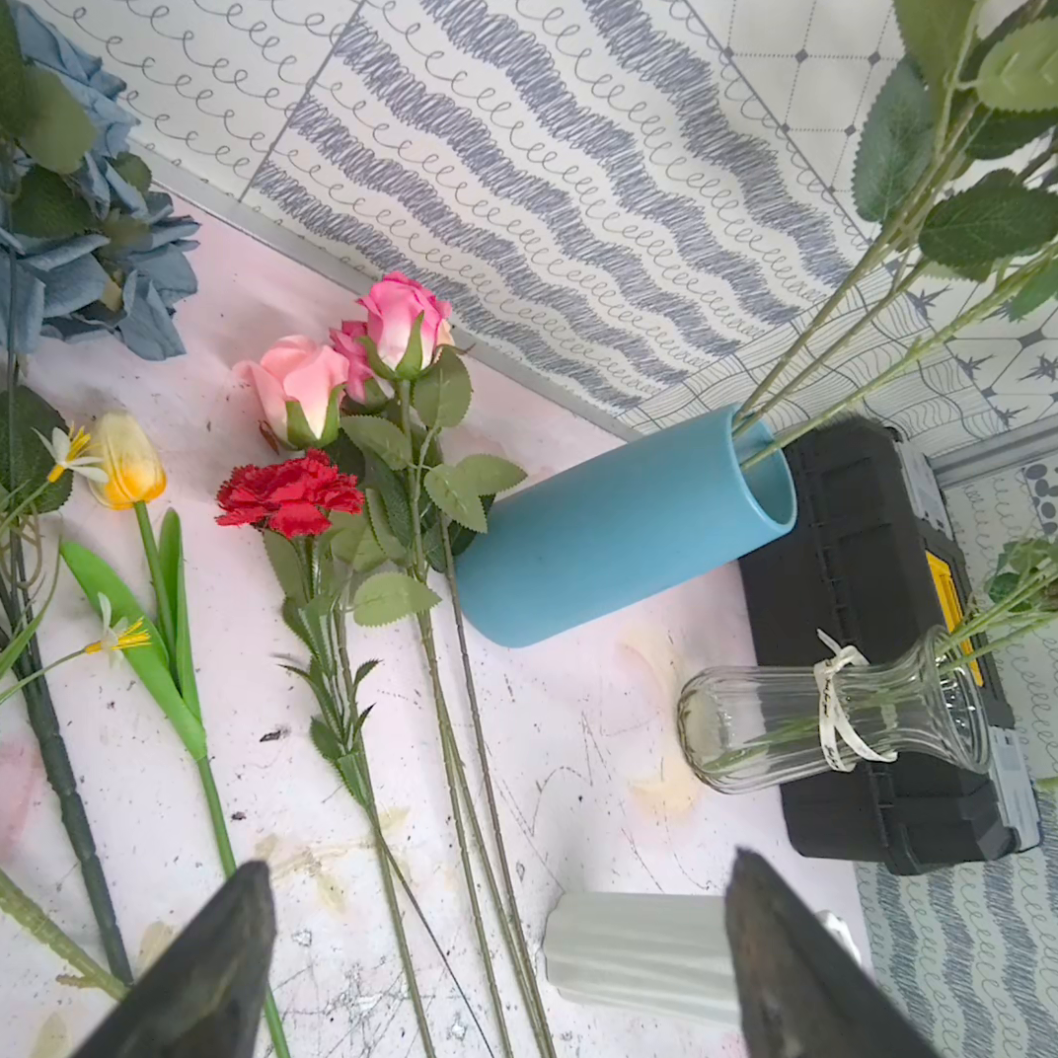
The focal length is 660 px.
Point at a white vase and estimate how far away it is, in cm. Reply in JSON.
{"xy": [637, 952], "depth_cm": 37.6}
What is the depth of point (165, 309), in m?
0.34
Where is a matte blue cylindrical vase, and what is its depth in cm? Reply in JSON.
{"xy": [643, 517], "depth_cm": 36.1}
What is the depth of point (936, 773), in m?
0.58
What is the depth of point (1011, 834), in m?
0.57
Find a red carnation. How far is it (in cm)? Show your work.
Location: (281, 496)
Edges: (222, 513), (356, 482)
Size in pixels = √((356 − 222)² + (513 − 482)²) = 138 px
Physical size ≈ 6.7 cm
Depth = focal length × physical size ÷ size in pixels = 660 × 6.7 ÷ 138 = 32.0 cm
